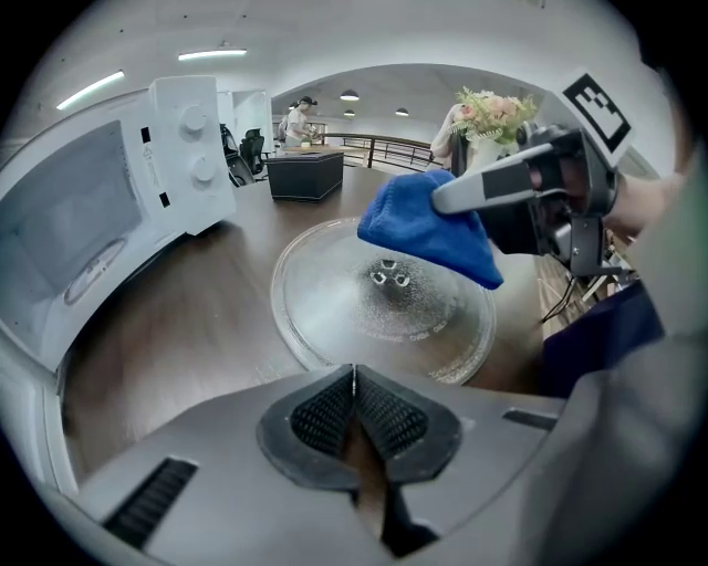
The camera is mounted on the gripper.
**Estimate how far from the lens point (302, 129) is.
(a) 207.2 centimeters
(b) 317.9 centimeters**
a

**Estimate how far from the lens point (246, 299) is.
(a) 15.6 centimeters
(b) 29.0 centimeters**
a

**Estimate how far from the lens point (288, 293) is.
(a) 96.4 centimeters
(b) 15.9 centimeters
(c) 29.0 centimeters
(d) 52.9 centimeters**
b

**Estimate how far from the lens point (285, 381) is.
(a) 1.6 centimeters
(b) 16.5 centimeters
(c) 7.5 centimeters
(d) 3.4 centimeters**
c

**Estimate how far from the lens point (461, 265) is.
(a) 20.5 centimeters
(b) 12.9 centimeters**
b

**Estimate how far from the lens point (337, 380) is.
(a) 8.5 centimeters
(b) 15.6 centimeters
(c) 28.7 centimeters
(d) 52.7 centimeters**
a

